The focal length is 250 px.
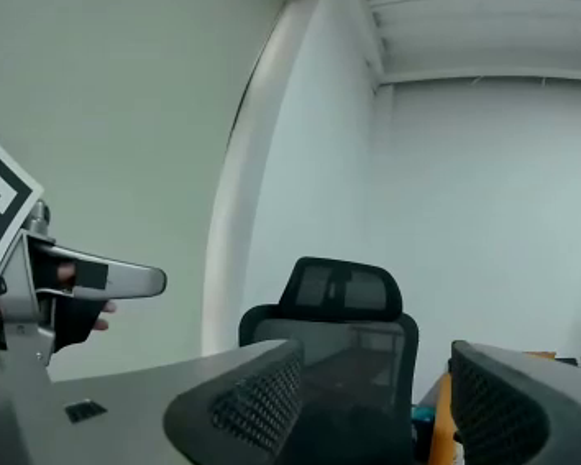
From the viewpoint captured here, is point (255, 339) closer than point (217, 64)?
Yes

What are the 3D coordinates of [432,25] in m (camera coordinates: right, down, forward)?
(0.921, -1.552, 1.265)

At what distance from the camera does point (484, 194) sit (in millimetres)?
1306

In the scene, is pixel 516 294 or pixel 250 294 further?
pixel 516 294

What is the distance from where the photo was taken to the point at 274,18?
3.657ft

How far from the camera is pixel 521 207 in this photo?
3.754ft

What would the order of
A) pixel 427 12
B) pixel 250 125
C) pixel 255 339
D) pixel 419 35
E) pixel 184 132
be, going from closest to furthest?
pixel 255 339
pixel 184 132
pixel 250 125
pixel 427 12
pixel 419 35

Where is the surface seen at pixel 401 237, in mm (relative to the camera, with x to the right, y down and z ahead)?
(762, 41, 1608)

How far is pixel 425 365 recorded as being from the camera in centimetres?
135.1

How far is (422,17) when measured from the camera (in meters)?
1.237

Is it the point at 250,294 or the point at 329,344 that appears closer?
the point at 329,344

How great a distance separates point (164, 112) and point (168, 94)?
0.209 ft

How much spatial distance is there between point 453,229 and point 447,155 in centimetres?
57.3

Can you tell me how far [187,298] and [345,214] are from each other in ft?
3.197

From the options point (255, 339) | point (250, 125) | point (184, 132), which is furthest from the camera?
point (250, 125)

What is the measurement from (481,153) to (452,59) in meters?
0.834

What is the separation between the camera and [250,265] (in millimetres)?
870

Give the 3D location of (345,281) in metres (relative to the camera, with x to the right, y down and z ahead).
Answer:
(0.158, 0.148, 0.722)

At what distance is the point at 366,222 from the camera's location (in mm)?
1774

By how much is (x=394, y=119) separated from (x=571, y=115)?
146.9 centimetres

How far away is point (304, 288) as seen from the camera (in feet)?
2.211

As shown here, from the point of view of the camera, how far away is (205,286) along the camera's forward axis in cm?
95.0

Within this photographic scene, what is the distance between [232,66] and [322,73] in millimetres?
459
